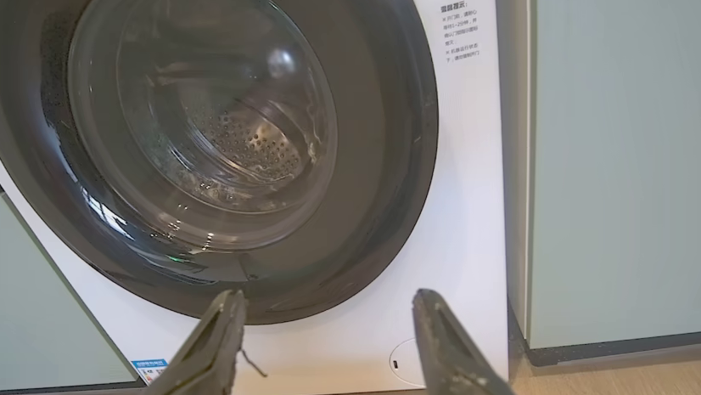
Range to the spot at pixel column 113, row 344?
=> 663 mm
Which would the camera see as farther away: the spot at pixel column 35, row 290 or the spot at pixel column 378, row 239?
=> The spot at pixel column 35, row 290
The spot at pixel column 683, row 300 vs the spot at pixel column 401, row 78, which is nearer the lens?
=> The spot at pixel column 401, row 78
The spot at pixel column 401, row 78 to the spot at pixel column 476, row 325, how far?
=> 360 mm
